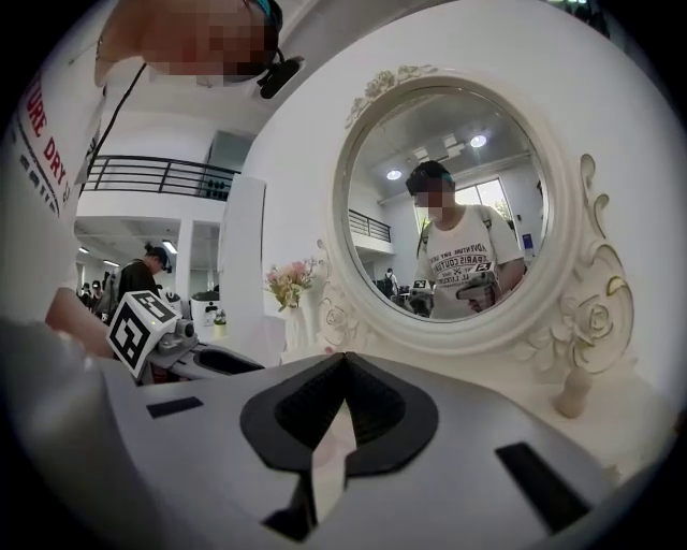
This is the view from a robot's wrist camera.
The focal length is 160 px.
(1) distance from camera to the spot at pixel 198,247 (inches)?
Solution: 131.5 inches
(2) distance from camera to the spot at pixel 366,165 (inches)?
Solution: 16.3 inches
(3) distance from camera to the spot at pixel 450,327 (inches)?
Solution: 9.2 inches
(4) distance from camera to the spot at pixel 493,313 (inches)?
Solution: 7.5 inches
